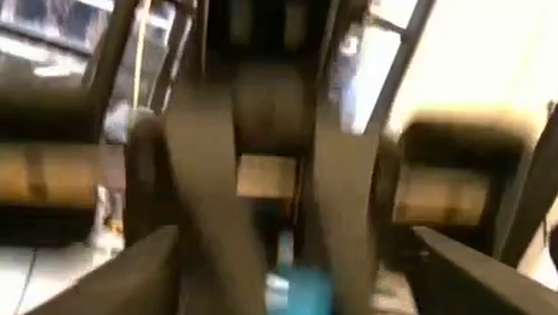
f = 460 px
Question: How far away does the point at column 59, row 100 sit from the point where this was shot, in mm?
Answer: 143

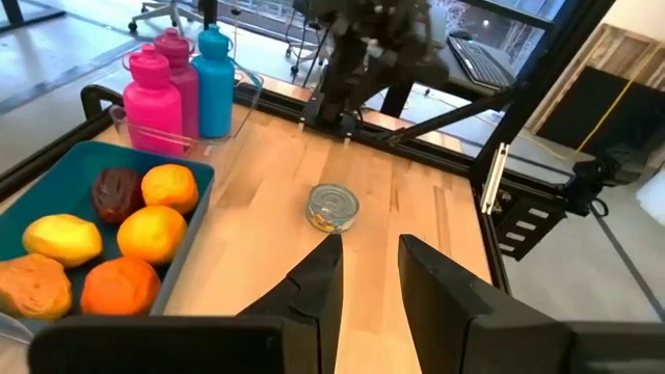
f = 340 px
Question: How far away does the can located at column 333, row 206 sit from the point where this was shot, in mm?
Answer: 557

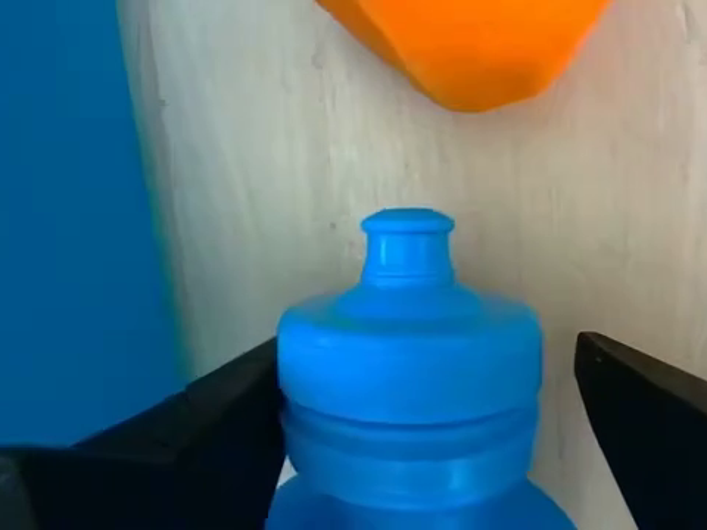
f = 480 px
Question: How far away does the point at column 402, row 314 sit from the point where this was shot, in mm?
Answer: 78

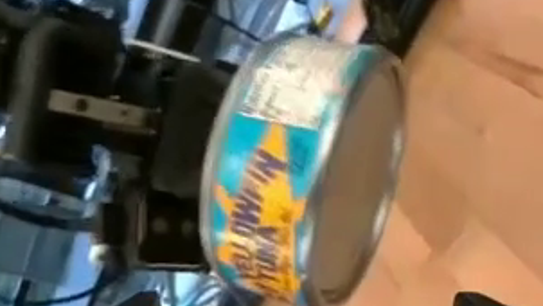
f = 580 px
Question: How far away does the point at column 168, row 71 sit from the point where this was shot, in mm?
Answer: 267

